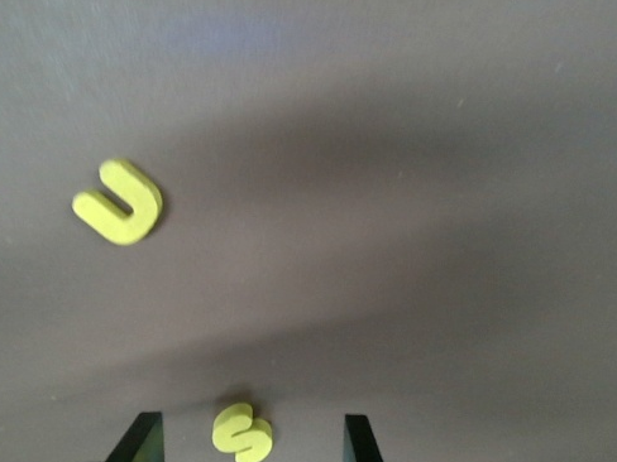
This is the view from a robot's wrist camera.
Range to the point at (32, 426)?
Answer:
Depth: 186 mm.
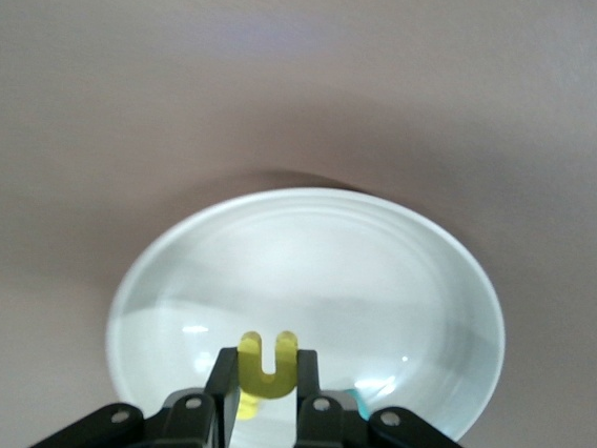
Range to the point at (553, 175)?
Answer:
Depth: 192 mm.
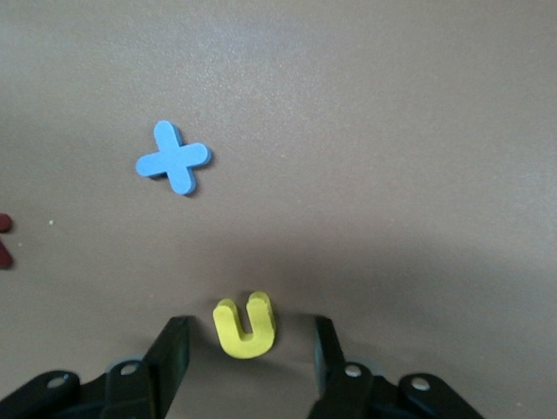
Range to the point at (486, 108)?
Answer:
Depth: 146 mm.
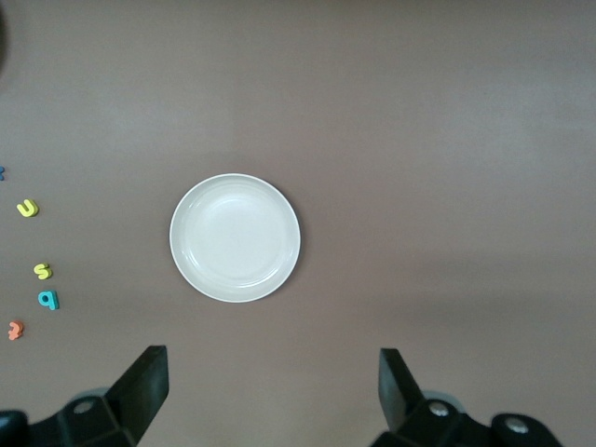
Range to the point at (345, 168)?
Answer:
Depth: 551 mm.
